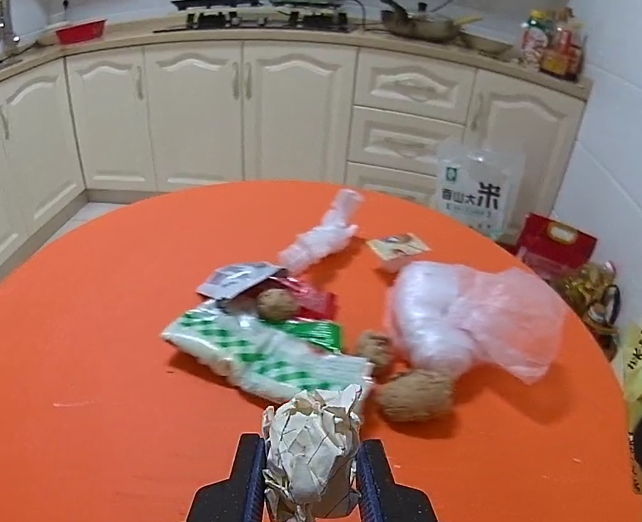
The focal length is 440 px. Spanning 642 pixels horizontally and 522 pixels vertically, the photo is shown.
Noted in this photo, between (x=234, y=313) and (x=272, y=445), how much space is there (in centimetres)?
21.5

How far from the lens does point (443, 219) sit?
508 millimetres

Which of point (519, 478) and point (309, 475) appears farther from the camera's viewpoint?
point (519, 478)

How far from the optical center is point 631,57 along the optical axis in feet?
3.360

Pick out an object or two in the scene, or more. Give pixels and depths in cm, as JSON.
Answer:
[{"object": "crumpled paper ball", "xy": [312, 458], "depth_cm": 10.6}, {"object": "round orange table", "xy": [58, 411], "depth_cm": 25.6}]

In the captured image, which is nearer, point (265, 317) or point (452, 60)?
point (265, 317)

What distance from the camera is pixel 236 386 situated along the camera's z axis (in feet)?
0.947

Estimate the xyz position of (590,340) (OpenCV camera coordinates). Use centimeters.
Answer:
(25.3, 6.3, 35.9)

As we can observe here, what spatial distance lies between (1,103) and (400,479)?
1.847m

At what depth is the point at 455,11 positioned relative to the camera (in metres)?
1.779

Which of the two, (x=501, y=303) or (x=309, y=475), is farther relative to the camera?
(x=501, y=303)

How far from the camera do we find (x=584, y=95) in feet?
4.456

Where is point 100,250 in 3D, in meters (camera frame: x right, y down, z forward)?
(-0.227, -0.019, 0.423)

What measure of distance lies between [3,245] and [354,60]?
1.517 m

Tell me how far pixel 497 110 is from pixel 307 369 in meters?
1.505

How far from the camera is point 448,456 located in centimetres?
25.4

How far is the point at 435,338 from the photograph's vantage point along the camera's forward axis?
297 mm

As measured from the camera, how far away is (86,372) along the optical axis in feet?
0.945
